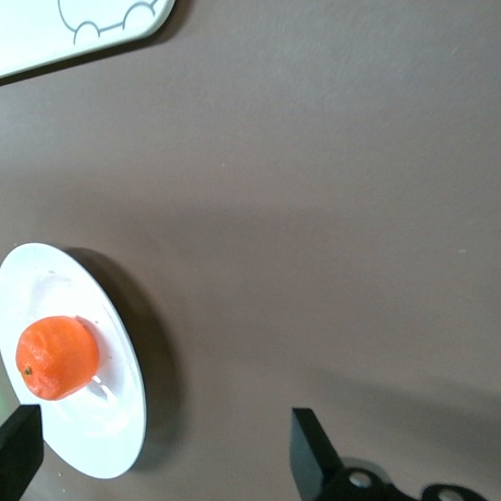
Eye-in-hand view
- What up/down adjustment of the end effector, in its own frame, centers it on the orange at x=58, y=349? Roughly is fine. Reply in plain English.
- The up/down move of the end effector in its own frame that lines it up with the orange at x=58, y=349 is 3 cm down.
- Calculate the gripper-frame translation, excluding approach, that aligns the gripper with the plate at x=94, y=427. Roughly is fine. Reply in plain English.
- Shift 9 cm to the left and 12 cm down.
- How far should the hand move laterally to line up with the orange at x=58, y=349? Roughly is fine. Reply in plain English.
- Close to 10 cm to the left.
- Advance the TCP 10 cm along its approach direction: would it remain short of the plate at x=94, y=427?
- Yep.
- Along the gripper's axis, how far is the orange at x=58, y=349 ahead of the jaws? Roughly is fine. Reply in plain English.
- 18 cm in the pointing direction.
